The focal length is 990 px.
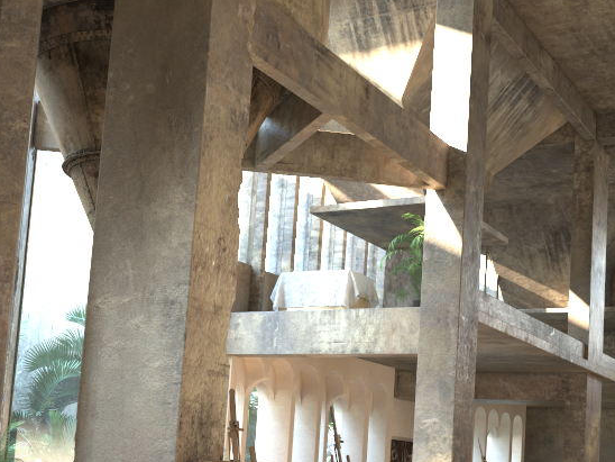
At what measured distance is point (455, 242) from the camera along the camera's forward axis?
14.3m

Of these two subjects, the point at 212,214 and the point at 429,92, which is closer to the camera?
the point at 212,214

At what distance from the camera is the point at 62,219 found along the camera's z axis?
186 ft

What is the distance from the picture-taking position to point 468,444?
14024 mm

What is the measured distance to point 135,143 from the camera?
8463 millimetres

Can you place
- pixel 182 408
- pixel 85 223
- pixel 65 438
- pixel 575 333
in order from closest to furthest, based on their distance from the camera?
pixel 182 408
pixel 575 333
pixel 65 438
pixel 85 223

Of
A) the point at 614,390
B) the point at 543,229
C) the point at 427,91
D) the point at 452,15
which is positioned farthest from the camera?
the point at 543,229

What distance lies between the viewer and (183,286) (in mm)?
7836

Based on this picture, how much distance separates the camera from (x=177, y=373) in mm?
7662

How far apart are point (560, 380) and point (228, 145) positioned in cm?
1386

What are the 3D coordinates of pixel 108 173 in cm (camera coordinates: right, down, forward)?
(-170, -48, 855)

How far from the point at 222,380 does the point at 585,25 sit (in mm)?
11862

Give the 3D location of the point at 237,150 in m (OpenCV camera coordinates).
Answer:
(-0.59, -0.67, 8.50)

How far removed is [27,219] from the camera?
547 inches

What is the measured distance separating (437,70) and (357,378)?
7542 mm

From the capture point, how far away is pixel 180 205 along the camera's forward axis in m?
8.05

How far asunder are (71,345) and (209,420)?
159 ft

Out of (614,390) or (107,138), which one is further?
(614,390)

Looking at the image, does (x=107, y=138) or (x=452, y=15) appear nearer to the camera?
(x=107, y=138)

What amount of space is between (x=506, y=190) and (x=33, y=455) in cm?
3355

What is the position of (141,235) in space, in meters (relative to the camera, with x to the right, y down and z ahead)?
(-1.36, 0.04, 8.18)

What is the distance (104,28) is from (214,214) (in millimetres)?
3748

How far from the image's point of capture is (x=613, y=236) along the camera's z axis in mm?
27533
